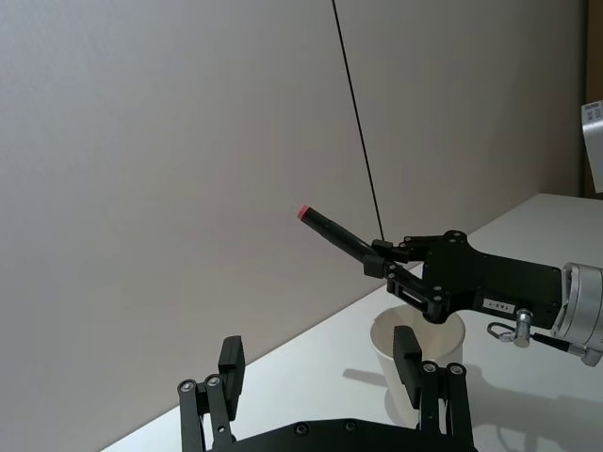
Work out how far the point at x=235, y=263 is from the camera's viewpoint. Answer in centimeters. 50.0cm.
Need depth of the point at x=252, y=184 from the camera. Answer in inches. 19.3in.
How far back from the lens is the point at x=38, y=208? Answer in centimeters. 38.2cm.
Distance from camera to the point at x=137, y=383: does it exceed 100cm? Nope.
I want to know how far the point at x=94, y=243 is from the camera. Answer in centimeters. 41.4cm.
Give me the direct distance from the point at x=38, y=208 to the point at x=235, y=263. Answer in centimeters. 22.9cm.
